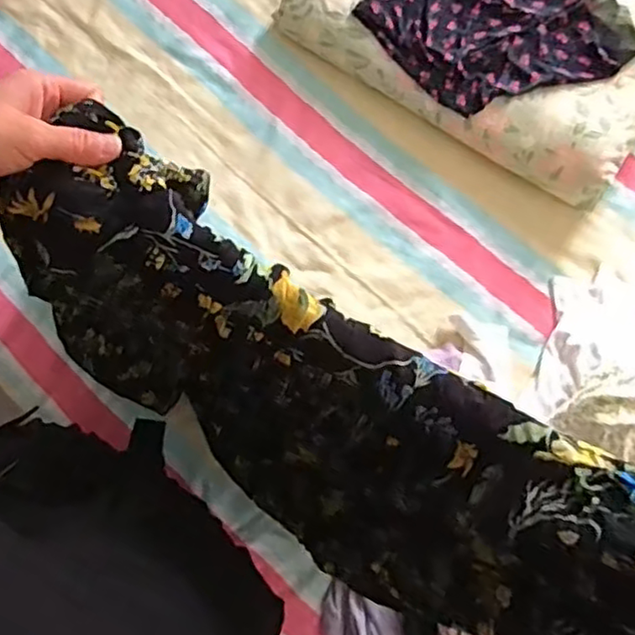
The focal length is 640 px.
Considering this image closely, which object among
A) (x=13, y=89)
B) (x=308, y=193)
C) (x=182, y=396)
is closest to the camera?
(x=13, y=89)

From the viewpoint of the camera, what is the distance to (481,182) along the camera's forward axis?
42.08 inches

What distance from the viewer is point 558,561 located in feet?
1.316

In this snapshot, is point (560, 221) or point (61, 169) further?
point (560, 221)

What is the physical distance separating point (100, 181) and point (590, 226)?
2.986 feet

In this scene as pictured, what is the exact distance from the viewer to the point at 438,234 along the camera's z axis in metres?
1.058

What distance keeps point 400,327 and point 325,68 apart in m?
0.434

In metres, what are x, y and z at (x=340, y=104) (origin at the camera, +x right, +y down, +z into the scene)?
(0.034, -0.355, 1.048)

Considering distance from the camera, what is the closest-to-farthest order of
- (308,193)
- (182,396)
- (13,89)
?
(13,89) → (182,396) → (308,193)

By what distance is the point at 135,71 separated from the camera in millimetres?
984

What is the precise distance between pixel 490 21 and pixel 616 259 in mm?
416

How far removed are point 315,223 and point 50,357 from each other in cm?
45.0

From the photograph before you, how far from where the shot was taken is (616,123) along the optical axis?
1021mm

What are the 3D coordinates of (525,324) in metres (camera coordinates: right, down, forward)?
(0.301, 0.004, 1.039)

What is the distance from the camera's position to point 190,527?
1.511 ft

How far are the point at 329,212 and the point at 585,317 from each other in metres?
0.403

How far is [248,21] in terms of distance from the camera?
1024 millimetres

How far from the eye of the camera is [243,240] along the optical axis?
989mm

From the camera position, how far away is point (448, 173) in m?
1.067

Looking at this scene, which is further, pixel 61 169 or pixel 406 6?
pixel 406 6

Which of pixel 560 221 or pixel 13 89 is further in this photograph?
pixel 560 221

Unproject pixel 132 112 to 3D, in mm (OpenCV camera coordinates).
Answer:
(-299, -333, 967)

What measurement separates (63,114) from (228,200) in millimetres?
654
